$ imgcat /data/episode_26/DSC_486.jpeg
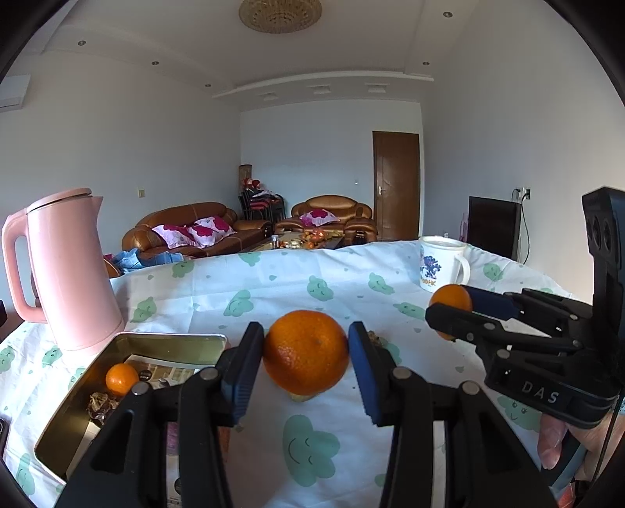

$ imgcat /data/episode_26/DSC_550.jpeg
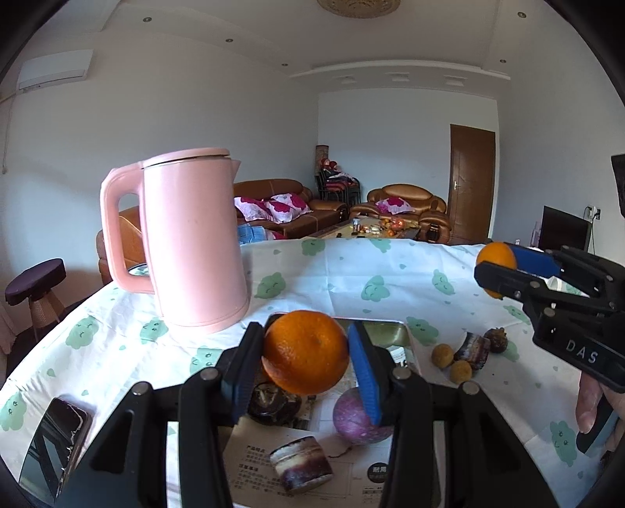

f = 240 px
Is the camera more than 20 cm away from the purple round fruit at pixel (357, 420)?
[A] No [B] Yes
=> A
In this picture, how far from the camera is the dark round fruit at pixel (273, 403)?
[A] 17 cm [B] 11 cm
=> A
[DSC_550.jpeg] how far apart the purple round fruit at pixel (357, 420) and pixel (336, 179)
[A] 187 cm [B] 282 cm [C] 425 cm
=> C
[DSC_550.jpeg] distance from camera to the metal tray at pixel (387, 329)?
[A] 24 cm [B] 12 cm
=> A
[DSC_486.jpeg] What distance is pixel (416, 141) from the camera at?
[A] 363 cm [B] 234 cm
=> A
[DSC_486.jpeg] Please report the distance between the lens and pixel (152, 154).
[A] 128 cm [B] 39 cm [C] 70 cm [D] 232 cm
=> D
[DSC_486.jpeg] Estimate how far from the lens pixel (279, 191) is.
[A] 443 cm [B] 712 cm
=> A
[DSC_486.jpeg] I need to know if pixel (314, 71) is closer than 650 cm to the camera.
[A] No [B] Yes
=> B
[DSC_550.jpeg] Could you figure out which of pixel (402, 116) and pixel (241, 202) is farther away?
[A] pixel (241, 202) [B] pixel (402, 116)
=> B
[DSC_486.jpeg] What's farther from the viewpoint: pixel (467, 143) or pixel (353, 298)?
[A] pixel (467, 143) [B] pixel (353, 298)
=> A
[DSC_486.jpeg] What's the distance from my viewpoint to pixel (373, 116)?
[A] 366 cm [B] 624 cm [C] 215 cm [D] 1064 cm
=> A
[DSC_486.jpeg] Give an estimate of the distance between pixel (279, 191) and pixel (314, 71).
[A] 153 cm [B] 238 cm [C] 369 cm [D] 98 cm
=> B
